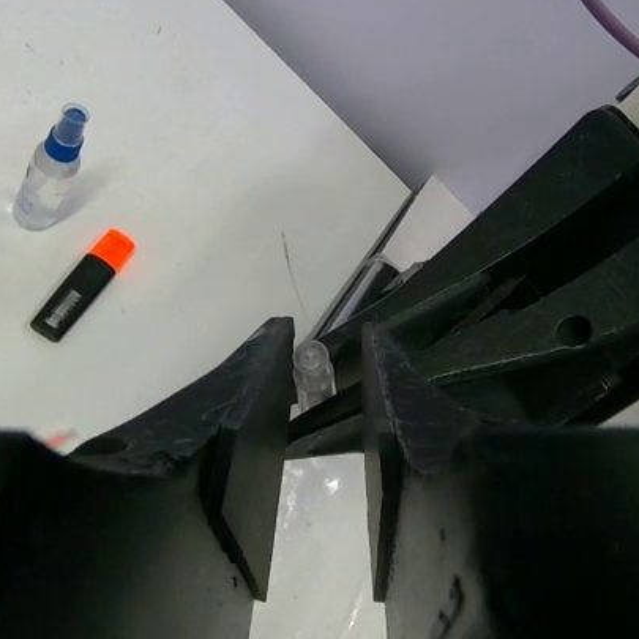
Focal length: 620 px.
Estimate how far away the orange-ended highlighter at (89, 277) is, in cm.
49.6
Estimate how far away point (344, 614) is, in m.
0.491
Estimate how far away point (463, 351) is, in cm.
15.6
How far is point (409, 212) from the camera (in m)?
0.771
